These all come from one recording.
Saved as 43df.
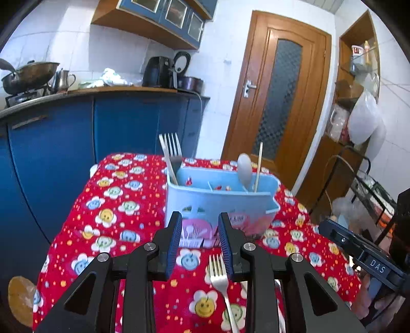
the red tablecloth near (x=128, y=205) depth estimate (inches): 11.1
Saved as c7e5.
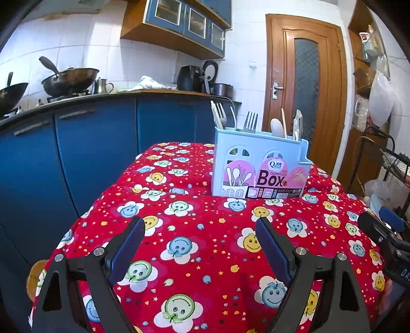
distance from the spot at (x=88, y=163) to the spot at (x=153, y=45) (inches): 46.9
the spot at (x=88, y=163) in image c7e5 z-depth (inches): 20.5
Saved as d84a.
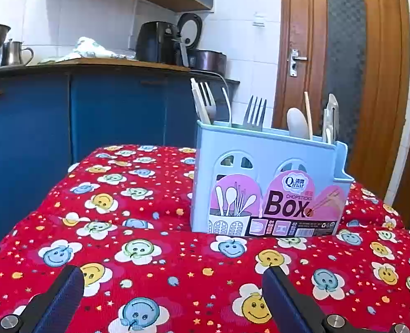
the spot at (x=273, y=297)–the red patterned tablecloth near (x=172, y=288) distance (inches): 4.0
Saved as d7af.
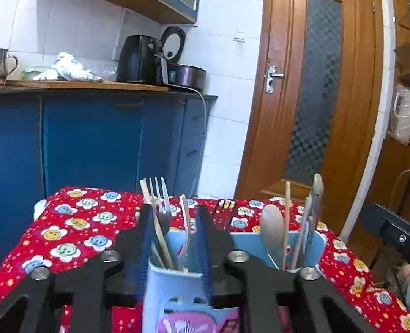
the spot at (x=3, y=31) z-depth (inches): 23.3
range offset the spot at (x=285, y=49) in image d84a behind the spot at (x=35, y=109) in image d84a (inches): 35.9
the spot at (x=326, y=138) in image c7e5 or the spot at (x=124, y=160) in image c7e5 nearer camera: spot at (x=124, y=160) in image c7e5
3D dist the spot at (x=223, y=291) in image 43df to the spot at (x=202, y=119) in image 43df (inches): 64.1
